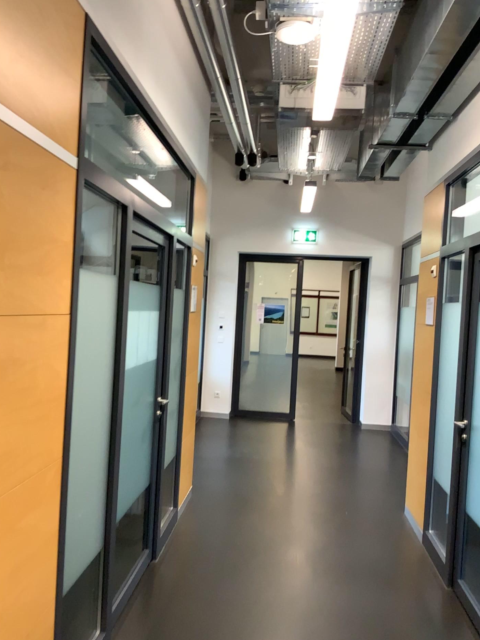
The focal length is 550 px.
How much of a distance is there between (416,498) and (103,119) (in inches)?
153

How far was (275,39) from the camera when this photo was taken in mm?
3035

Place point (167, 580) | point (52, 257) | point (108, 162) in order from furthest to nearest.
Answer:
point (108, 162) > point (167, 580) > point (52, 257)

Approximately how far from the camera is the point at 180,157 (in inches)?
140

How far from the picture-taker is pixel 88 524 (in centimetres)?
225

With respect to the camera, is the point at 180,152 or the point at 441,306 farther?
the point at 441,306

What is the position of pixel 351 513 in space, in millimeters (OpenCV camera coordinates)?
(891, 1542, 4358)

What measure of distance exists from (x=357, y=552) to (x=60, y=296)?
2.87m

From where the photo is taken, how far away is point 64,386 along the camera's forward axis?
1.88 metres

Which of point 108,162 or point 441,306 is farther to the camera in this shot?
point 108,162

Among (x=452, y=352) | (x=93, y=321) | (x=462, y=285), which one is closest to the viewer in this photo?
(x=93, y=321)

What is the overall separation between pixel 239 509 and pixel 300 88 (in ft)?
10.4

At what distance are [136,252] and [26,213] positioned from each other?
2475mm

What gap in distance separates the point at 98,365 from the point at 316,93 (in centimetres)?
195

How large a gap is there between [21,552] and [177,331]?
7.94 feet

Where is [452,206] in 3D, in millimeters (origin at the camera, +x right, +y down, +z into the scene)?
(1427, -765, 3668)

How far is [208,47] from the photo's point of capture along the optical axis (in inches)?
140

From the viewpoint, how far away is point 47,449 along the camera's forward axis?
1.77 meters

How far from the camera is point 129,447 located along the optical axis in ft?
12.8

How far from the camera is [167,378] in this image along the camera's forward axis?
3.99 metres

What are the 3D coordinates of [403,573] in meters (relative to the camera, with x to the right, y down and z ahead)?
(1.03, 1.60, 3.47)

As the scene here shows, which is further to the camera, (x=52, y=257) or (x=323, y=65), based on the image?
(x=323, y=65)

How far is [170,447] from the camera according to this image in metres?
4.02
